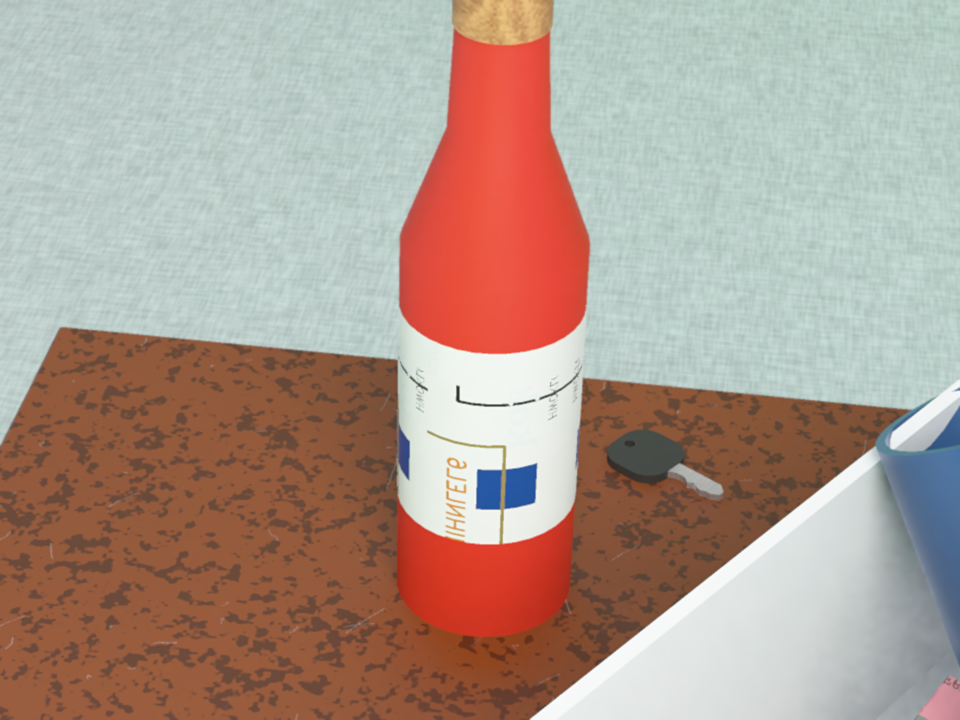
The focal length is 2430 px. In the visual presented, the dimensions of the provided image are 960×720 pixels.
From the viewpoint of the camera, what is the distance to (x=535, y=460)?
2.558 ft

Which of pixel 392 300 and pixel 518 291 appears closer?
pixel 518 291

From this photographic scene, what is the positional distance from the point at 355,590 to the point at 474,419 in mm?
100

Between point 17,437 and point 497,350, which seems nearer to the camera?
point 497,350

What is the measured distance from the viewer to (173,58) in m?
2.846

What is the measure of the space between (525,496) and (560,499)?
17 mm

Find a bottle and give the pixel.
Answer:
[491, 341]

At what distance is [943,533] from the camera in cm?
67.7

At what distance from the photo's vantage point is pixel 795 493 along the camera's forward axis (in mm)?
886

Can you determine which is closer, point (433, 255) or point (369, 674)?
point (433, 255)

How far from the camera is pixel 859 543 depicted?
2.349 ft

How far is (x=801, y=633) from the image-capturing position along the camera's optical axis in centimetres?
70.9

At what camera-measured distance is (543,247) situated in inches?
29.11

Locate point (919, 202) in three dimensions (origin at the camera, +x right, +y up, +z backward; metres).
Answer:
(0.473, 0.169, -2.617)

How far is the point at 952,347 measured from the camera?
238.8cm

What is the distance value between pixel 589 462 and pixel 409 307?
0.529 ft

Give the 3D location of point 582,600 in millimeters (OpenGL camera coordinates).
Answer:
(35, -82, -834)

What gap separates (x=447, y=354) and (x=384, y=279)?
1.712 metres
